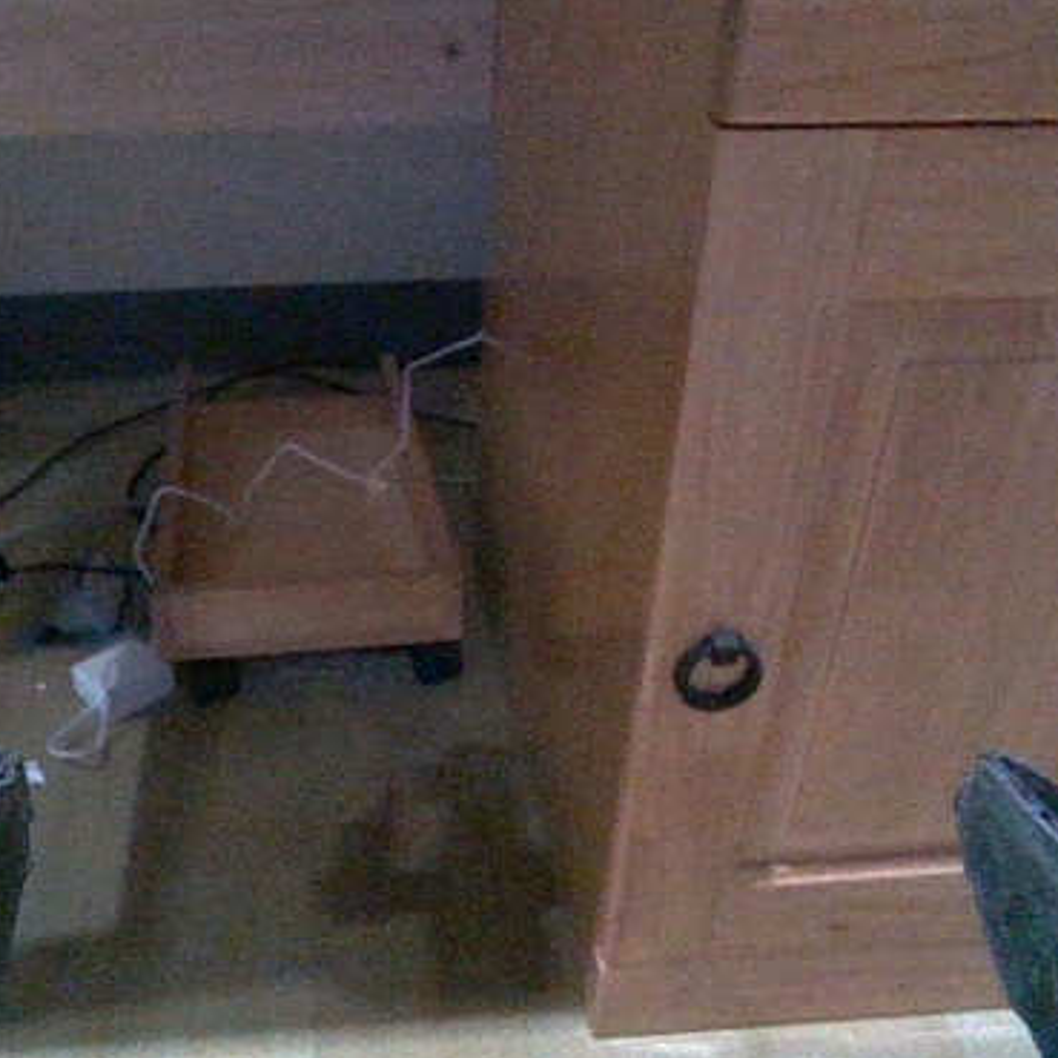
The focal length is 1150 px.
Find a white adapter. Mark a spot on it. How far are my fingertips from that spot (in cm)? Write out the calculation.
Where the fingertips would meet: at (480, 795), depth ≈ 10.0 cm
White adapter: at (124, 675), depth ≈ 98.3 cm
Forward = object depth - fingertip depth = 98.3 - 10.0 = 88.3 cm
Right of the fingertips ≈ -23.7 cm
Down from the fingertips ≈ 9.5 cm
Distance = sqrt(forward^2 + right^2 + down^2) = sqrt(88.3^2 + (-23.7)^2 + 9.5^2) = 91.9 cm
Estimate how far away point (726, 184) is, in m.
0.414
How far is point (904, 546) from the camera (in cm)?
51.2
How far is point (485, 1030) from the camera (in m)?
0.699
